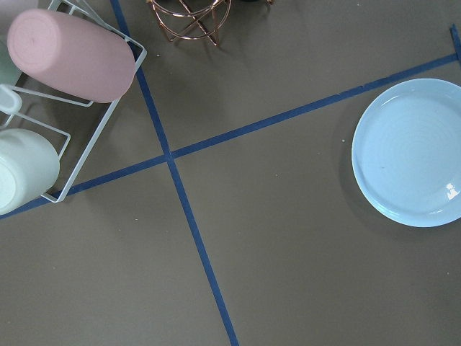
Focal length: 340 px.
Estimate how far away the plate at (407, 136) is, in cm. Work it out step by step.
Physical size: about 18.1 cm
Edges: (406, 81), (406, 224)
Size in the image = 224 - 81 = 143 px
Depth = focal length * physical size / size in the image = 340 * 18.1 / 143 = 43.0 cm
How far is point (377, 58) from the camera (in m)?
0.43
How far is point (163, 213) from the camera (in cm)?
43.7
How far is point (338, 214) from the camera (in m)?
0.44
